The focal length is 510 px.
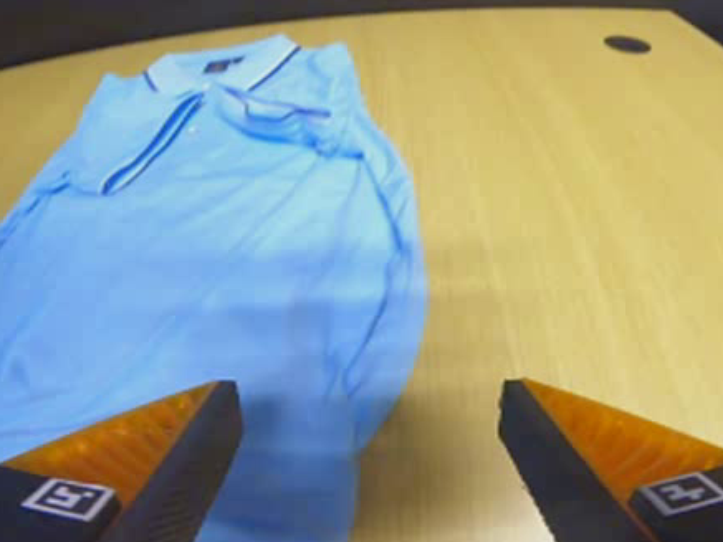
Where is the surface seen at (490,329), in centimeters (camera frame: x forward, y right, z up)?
(28.7, 7.5, -4.0)

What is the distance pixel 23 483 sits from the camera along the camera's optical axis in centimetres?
7.2

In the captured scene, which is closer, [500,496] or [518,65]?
[500,496]

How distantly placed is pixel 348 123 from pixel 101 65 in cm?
43.3

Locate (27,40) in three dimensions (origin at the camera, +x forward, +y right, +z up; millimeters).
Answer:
(563, -533, 387)

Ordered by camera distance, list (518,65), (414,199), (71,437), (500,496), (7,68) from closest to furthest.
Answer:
(71,437) < (500,496) < (414,199) < (518,65) < (7,68)

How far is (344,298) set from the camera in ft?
1.017

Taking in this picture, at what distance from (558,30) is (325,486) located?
1.975ft

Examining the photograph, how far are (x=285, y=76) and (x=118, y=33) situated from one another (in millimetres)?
335

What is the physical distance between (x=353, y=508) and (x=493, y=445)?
3.16 inches

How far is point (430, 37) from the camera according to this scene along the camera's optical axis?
1.717 feet

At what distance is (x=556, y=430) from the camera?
0.116 metres

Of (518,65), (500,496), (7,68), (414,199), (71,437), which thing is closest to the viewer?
(71,437)

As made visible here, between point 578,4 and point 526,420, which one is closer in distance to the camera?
point 526,420

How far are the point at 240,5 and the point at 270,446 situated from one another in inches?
23.75

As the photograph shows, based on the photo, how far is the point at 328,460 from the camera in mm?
243

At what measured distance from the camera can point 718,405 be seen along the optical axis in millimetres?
220

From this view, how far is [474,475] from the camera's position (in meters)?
0.230

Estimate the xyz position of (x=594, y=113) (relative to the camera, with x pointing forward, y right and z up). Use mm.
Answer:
(403, 216, 159)

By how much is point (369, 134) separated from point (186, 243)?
180 mm

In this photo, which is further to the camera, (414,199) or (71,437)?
(414,199)

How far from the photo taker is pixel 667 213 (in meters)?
0.318

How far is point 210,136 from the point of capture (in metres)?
0.435
